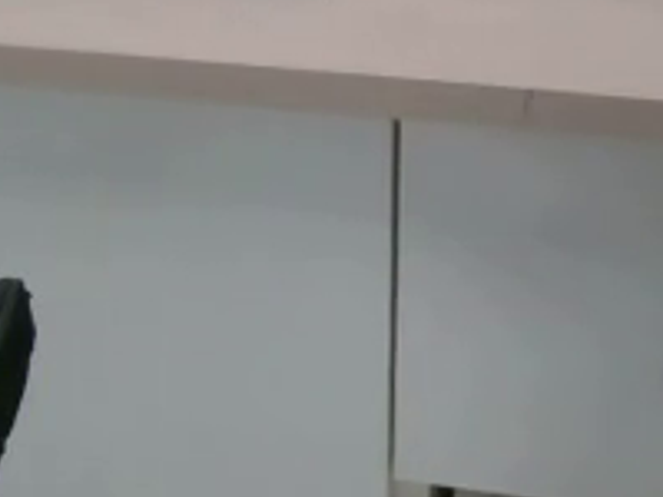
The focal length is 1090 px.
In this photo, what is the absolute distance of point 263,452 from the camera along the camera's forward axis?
1.767ft

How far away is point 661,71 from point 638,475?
0.201 metres

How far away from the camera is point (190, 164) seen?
17.63 inches

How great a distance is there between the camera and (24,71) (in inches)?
16.55

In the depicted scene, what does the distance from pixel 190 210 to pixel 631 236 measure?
0.181 m

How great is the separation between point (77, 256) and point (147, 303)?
0.120 ft

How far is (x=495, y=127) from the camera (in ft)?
1.340

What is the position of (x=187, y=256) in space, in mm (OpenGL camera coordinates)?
(-62, -5, -476)

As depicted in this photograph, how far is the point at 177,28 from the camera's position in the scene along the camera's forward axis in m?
0.428

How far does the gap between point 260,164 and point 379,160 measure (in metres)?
0.049

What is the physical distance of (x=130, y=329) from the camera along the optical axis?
1.669 feet

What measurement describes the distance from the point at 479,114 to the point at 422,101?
2.1 centimetres

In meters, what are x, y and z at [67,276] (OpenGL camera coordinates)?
(-0.119, -0.014, -0.498)

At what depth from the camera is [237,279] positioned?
0.478 metres

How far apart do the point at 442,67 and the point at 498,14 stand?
0.165 feet

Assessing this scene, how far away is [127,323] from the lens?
0.506 m

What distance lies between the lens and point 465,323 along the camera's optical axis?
0.467 meters

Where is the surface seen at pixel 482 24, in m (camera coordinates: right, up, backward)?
(0.058, 0.085, -0.427)
